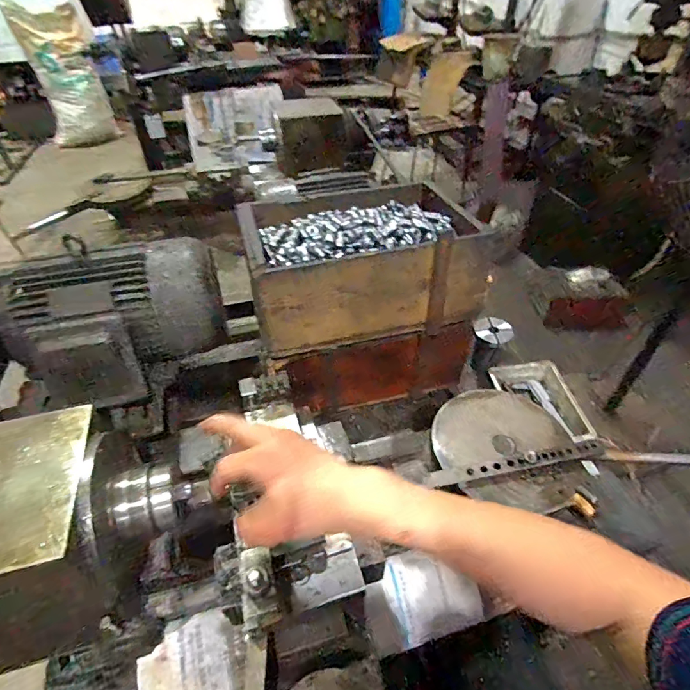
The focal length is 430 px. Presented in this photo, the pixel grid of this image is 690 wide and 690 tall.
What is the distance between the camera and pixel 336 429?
0.595 meters

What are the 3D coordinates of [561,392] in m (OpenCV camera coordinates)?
(0.402, 0.088, 0.794)

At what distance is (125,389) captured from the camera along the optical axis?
2.098ft

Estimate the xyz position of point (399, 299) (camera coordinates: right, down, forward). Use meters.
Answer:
(0.082, -0.069, 0.653)

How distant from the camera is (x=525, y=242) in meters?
2.415

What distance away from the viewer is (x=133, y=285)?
63.1 cm

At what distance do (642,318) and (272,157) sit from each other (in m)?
1.417

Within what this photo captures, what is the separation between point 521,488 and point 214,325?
49.8 centimetres

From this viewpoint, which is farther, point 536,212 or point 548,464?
point 536,212

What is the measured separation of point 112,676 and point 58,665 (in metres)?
0.064

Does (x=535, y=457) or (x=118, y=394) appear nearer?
(x=535, y=457)

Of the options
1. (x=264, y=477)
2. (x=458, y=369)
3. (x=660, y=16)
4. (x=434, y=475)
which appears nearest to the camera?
(x=264, y=477)

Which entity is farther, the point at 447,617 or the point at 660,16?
the point at 660,16

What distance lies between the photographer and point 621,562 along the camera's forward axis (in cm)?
30.5

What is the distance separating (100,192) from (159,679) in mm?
1135

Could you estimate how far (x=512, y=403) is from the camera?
62.9cm

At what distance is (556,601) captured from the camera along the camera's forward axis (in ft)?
0.977

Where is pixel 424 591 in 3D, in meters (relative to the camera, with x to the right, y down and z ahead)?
(0.102, 0.318, 0.554)

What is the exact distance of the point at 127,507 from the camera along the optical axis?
0.405 m

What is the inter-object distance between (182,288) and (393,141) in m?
0.928

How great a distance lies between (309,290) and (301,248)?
0.067 m

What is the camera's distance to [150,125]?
2452 mm

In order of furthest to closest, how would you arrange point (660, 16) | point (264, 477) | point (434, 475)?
point (660, 16)
point (434, 475)
point (264, 477)
